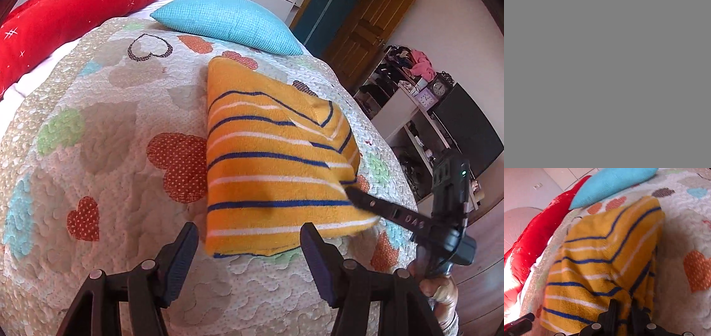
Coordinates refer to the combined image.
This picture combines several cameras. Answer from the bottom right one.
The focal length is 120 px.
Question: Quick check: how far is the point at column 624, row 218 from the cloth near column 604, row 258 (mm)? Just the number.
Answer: 65

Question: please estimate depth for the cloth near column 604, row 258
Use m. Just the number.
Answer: 0.148

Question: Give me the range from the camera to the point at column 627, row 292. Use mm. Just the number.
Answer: 116

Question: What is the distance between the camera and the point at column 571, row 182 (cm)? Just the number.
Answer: 198.5

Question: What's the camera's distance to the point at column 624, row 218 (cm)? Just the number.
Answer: 16.7

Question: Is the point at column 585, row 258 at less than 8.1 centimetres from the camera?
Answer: no

